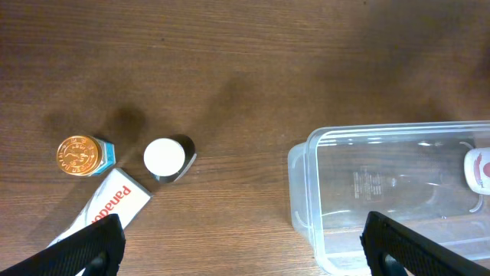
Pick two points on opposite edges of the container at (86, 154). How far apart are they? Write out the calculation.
True size ~ 3.9 cm
Opposite edges: (86, 136), (86, 175)
Size in pixels = 175 - 136 = 39 px
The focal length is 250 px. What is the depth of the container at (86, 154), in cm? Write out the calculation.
Depth = focal length * true size / size in pixels = 250 * 3.9 / 39 = 25.0 cm
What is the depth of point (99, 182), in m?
0.29
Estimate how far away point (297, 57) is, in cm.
34.2
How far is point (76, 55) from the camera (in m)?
0.30
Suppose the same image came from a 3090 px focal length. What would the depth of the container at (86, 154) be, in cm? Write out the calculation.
Depth = focal length * true size / size in pixels = 3090 * 3.9 / 39 = 309.0 cm
